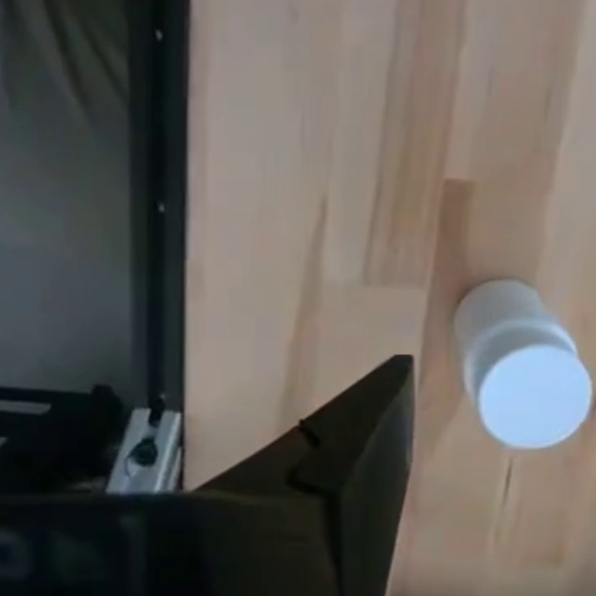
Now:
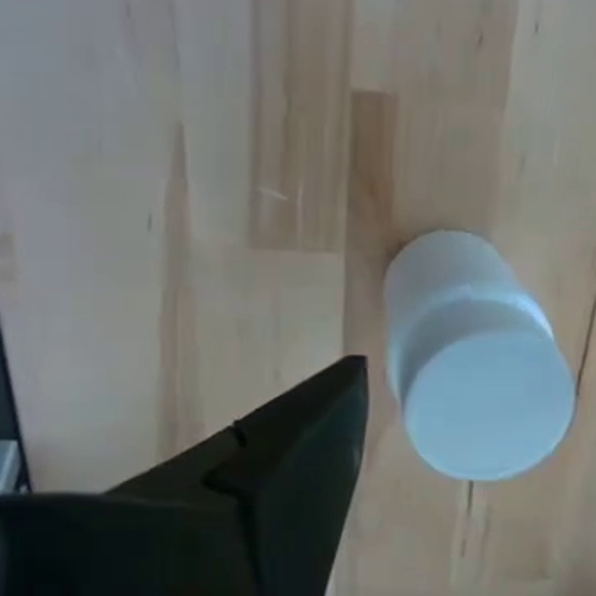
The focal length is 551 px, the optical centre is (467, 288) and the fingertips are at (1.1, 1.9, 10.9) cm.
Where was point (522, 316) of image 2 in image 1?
[560, 339]
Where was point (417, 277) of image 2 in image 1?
[480, 313]
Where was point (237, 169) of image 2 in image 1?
[360, 230]
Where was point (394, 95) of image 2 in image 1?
[473, 182]
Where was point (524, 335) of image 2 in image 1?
[556, 351]
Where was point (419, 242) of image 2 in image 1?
[483, 287]
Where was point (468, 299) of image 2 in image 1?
[516, 329]
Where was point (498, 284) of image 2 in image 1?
[539, 319]
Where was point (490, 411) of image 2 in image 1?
[536, 399]
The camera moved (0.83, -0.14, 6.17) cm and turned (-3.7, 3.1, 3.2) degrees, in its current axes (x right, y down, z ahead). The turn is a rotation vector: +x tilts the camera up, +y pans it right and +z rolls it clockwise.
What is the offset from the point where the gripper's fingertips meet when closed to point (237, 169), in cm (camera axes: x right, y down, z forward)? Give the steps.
Same point in image 1: (360, 230)
Lens distortion: small
Without the rotation = (360, 230) rotated by (3.7, -3.1, -3.2) degrees = (323, 200)
Shift in x = 323 - 237 = 86 px
Pixels from centre = 323 - 467 = -144 px
Depth = (focal length × move right - pixels from centre × move ahead) / shift = (551 × 0.83 - (-144) × 6.17) / 86 = (457.33 - (-888.48)) / 86 = 1345.81 / 86 = 15.6 cm
Right of the camera = (x - centre x) × depth / focal length = (237 - 467) × 15.6 / 551 = -6.5 cm
Down from the camera = (y - centre y) × depth / focal length = (169 - 288) × 15.6 / 551 = -3.4 cm
From the fingertips = (right, down, depth) - fingertips = (-6.5, -3.4, 15.6) - (1.1, 1.9, 10.9) = (-7.6, -5.3, 4.7) cm
Is that point where the fingertips would close? no
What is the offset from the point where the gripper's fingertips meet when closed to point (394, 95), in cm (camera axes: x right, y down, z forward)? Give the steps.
Same point in image 1: (473, 182)
Lens distortion: small
Without the rotation = (473, 182) rotated by (3.7, -3.1, -3.2) degrees = (436, 145)
Shift in y = 145 - 95 = 50 px
Pixels from centre = 145 - 288 = -143 px
Depth = (focal length × move down - pixels from centre × move ahead) / shift = (551 × (-0.14) - (-143) × 6.17) / 50 = (-77.14 - (-882.31)) / 50 = 805.17 / 50 = 16.1 cm
Right of the camera = (x - centre x) × depth / focal length = (394 - 467) × 16.1 / 551 = -2.1 cm
Down from the camera = (y - centre y) × depth / focal length = (95 - 288) × 16.1 / 551 = -5.6 cm
From the fingertips = (right, down, depth) - fingertips = (-2.1, -5.6, 16.1) - (1.1, 1.9, 10.9) = (-3.2, -7.5, 5.2) cm
Is that point where the fingertips would close? no
